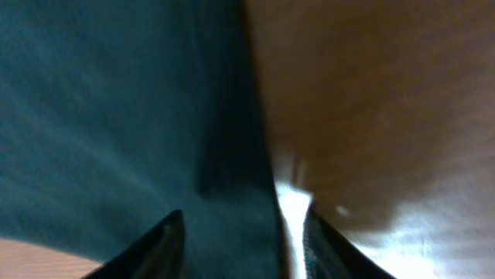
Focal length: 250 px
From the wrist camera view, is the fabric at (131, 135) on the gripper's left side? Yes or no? Yes.
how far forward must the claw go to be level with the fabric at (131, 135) About 3.0 cm.
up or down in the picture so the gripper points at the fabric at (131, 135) Up.
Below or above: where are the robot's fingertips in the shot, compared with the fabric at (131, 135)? Below.
